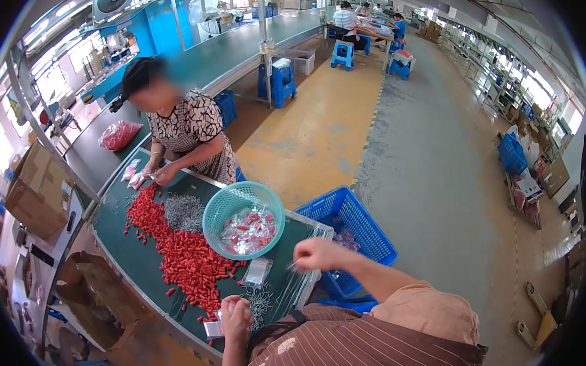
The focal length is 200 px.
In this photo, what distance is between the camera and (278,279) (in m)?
0.612

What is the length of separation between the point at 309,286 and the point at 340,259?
11.02 inches

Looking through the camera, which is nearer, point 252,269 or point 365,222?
point 252,269

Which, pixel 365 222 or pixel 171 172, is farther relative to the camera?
pixel 365 222

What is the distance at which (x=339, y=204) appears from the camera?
1.461 m

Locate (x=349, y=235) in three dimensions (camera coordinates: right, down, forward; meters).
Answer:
(0.432, 0.400, 1.466)

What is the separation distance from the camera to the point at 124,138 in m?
0.952

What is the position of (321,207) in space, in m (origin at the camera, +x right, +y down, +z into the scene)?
(0.204, 0.177, 1.431)

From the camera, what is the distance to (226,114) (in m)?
2.044

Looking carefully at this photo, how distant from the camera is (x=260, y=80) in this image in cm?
211.9

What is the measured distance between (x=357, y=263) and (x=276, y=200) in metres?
0.362

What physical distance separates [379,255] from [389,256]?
11.1 centimetres

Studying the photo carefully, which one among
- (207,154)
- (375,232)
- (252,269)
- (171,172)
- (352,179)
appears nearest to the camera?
(252,269)

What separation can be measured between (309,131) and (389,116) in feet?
3.657

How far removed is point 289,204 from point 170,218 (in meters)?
1.095

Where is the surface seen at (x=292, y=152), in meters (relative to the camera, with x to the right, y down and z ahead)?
(-0.003, -0.297, 1.954)

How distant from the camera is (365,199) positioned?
168.2 centimetres

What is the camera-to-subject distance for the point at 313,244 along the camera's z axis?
43.1 centimetres

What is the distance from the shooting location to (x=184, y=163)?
31.56 inches

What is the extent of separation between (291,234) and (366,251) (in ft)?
3.015

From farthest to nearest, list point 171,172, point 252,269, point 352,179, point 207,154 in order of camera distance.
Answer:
1. point 352,179
2. point 207,154
3. point 171,172
4. point 252,269

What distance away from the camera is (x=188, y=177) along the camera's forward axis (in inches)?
32.67
